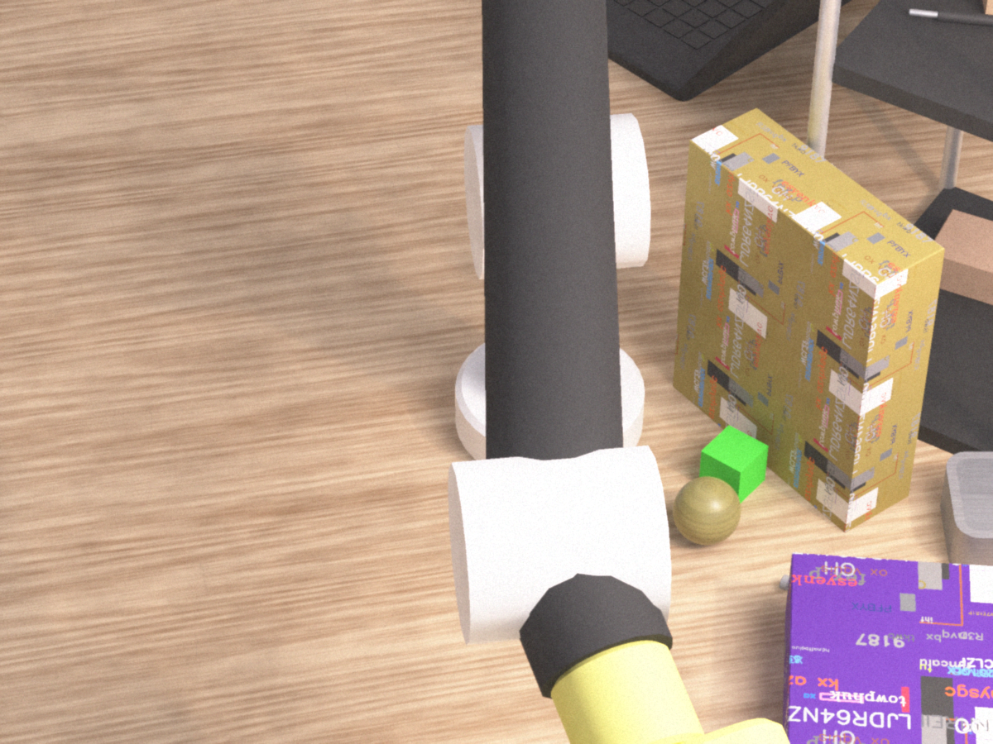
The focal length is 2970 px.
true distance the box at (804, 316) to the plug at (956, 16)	0.2 m
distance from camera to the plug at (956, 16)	1.8 m
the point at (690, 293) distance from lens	1.9 m
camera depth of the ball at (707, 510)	1.8 m
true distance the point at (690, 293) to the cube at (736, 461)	0.1 m
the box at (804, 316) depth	1.8 m
